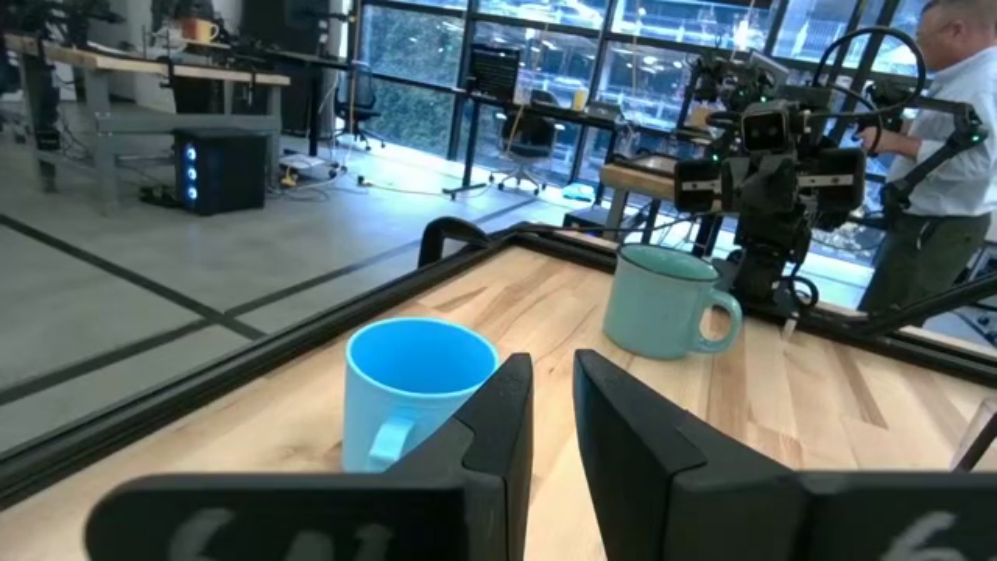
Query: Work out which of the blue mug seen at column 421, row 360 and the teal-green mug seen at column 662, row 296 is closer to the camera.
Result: That's the blue mug.
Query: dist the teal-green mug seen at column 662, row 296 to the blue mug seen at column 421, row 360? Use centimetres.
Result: It comes to 28.0 centimetres.
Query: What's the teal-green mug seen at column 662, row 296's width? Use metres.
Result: Maybe 0.137 metres.
